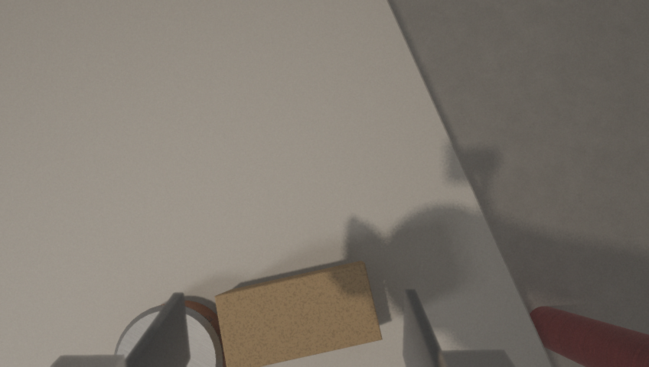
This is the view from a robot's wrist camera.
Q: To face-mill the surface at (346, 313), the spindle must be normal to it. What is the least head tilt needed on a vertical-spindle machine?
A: 0°
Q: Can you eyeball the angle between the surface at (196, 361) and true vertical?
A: 90°
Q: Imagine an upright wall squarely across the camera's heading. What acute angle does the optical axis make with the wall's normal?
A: 81°
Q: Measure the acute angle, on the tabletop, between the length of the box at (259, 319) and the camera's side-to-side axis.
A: 12°
